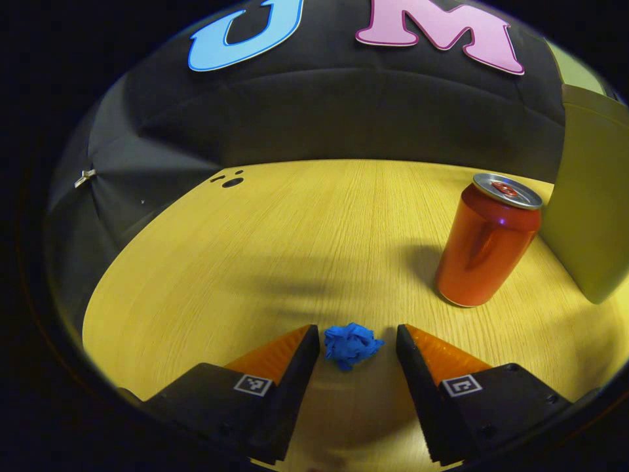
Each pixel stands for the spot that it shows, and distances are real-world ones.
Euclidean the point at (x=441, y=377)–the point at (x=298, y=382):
7 cm
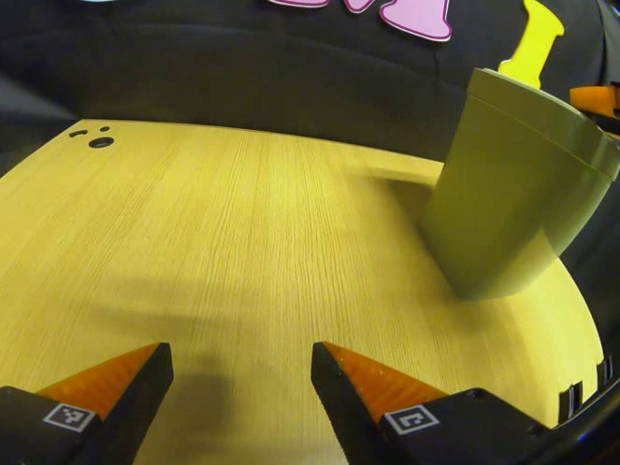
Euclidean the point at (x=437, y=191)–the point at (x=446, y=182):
3 cm
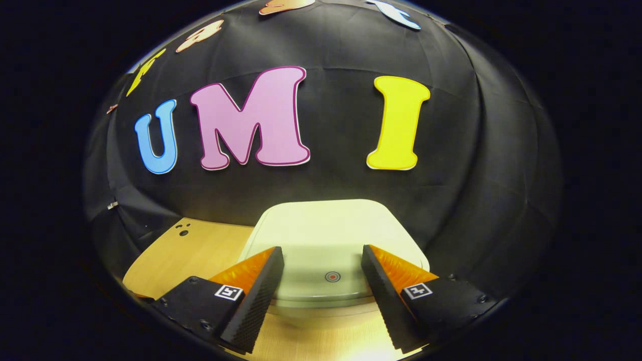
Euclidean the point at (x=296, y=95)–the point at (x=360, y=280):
41 cm
